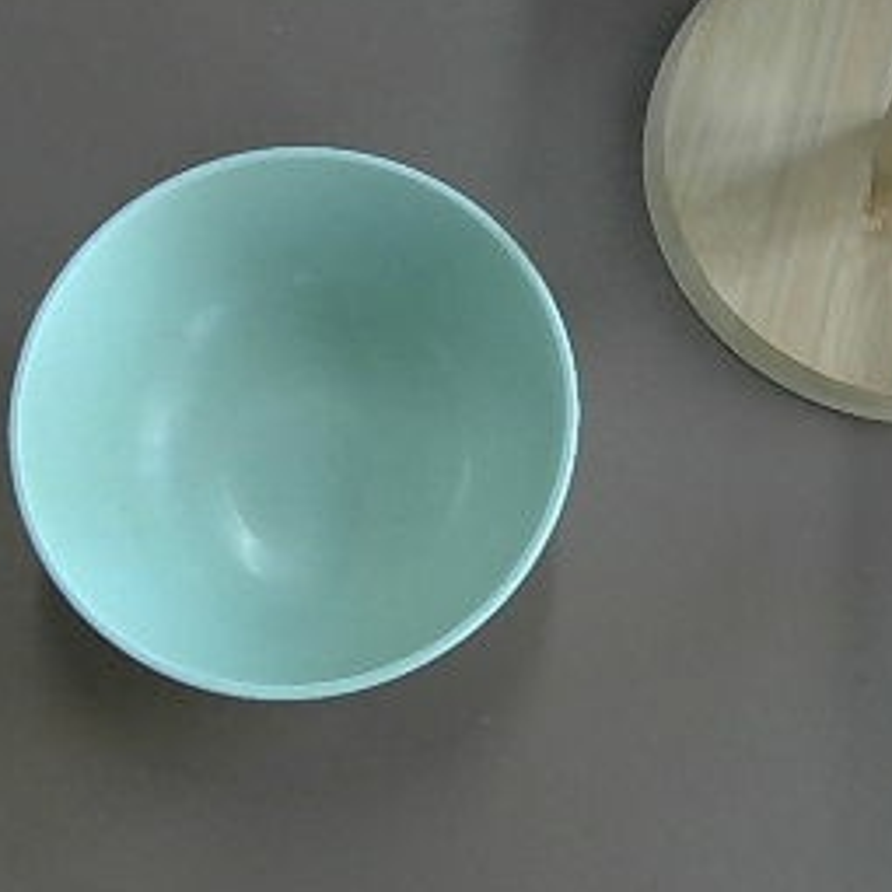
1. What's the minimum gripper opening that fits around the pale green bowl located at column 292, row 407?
133 millimetres
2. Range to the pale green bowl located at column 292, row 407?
428 millimetres
